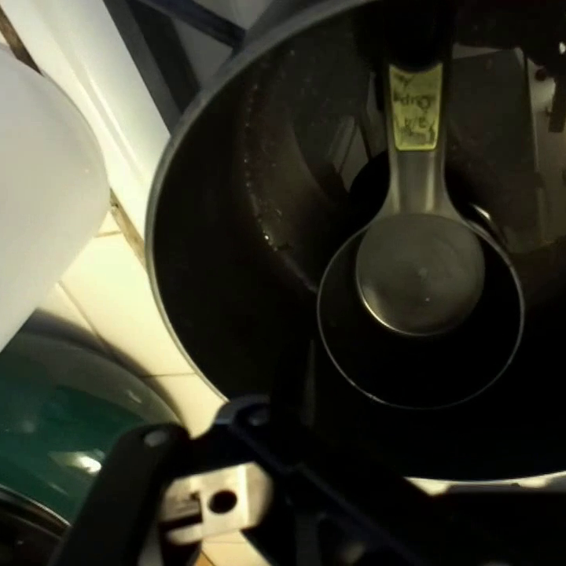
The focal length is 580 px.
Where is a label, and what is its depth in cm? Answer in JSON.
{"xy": [415, 87], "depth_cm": 17.7}
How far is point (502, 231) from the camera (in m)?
0.27
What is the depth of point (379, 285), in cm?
27.7
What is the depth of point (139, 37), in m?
0.24
